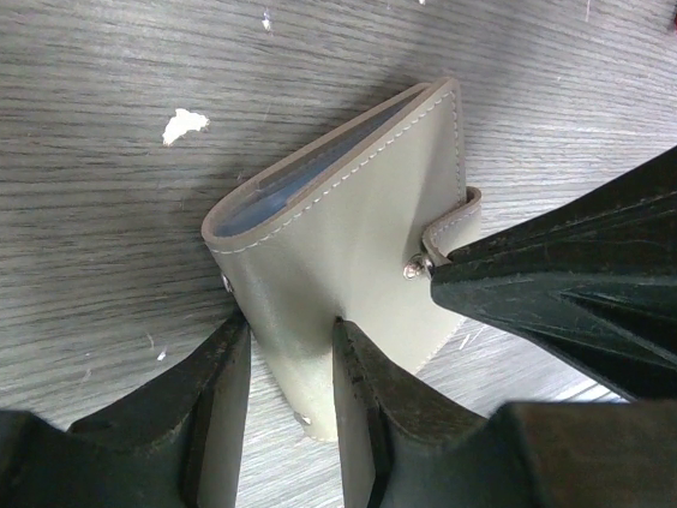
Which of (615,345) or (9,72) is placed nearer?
(9,72)

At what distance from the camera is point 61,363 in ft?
0.381

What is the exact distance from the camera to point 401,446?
0.051 m

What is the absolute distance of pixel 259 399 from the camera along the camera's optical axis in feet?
0.565

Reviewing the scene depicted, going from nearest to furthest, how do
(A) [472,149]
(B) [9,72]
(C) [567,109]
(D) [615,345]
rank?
(B) [9,72], (D) [615,345], (A) [472,149], (C) [567,109]

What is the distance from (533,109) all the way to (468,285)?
83 mm

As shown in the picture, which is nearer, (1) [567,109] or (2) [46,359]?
(2) [46,359]

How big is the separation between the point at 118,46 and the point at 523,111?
13.7 cm

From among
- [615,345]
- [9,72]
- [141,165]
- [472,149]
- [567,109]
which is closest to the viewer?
[9,72]

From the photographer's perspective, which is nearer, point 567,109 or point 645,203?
point 645,203

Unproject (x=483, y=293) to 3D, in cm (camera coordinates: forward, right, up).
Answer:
(13.7, 3.7, -1.0)

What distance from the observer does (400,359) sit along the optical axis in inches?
7.05

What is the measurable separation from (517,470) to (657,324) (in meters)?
0.098

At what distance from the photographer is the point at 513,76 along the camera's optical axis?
0.168m

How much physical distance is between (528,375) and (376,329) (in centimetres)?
21.7

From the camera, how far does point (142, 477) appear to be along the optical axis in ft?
0.157

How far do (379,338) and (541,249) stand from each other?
0.200ft

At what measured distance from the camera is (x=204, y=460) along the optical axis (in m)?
0.077

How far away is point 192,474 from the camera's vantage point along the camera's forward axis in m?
0.069

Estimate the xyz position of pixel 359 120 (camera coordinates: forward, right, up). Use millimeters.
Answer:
(134, 5, 34)

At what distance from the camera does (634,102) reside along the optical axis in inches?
9.12

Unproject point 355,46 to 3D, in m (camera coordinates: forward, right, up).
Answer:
(0.124, 0.004, 0.049)

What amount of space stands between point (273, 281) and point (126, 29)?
0.061 metres
